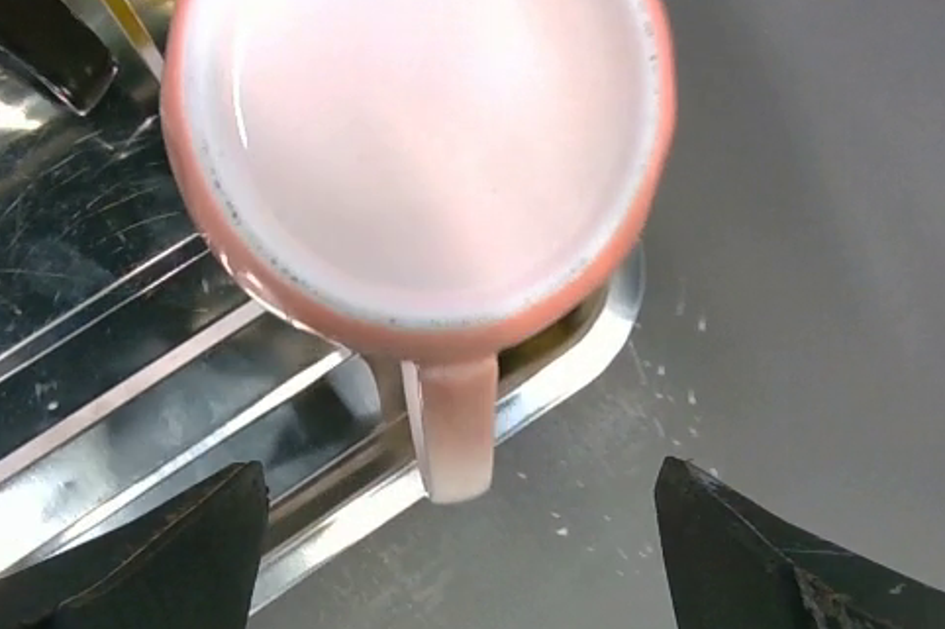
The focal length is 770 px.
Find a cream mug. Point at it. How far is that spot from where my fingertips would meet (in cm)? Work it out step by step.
Where the fingertips would meet: pixel (458, 481), depth ≈ 14.9 cm
Cream mug: pixel (418, 102), depth ≈ 11.2 cm
Ahead = object depth - fingertip depth = 11.2 - 14.9 = -3.7 cm
Right of the fingertips ≈ -0.6 cm
Down from the fingertips ≈ -6.0 cm
Straight-line distance = √(ahead² + right² + down²) = √((-3.7)² + (-0.6)² + (-6.0)²) = 7.1 cm
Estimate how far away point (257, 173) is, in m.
0.112
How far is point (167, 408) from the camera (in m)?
0.200
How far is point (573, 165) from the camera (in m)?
0.117
